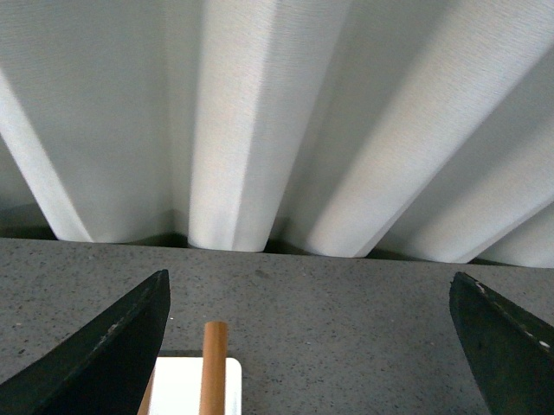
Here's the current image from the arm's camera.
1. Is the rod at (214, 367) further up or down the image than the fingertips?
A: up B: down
B
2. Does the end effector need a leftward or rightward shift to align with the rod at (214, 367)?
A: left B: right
A
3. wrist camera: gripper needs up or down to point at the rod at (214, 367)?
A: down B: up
A
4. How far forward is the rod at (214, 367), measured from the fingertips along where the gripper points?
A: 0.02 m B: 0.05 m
B
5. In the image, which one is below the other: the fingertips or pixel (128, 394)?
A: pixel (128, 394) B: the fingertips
A
